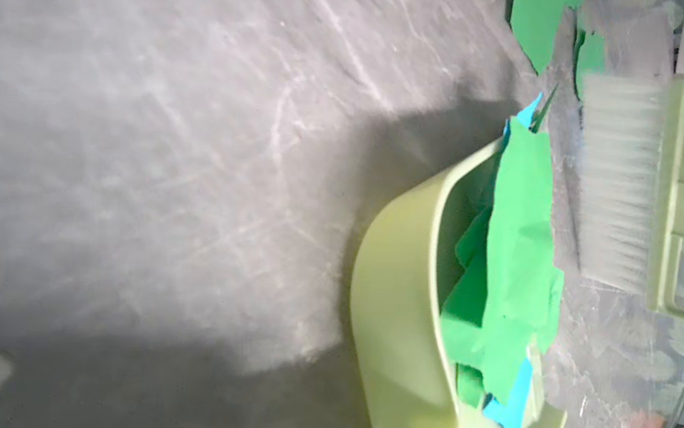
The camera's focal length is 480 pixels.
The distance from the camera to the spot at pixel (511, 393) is 16.8 cm.
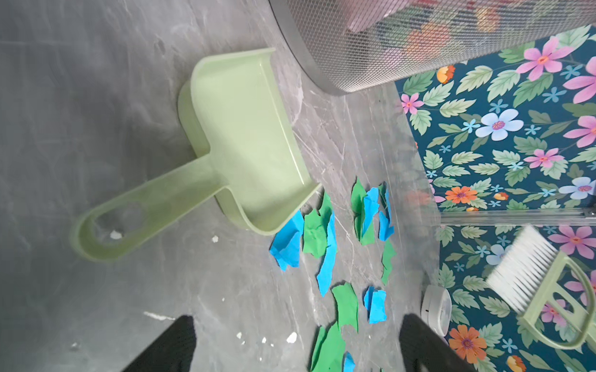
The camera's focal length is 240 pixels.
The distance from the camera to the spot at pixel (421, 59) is 24.8 cm.
